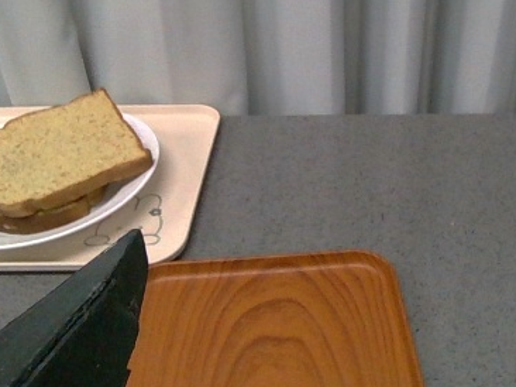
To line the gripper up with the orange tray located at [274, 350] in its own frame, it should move 4.2 cm to the left and 27.6 cm down.
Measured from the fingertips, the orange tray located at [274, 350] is 33.6 cm away.
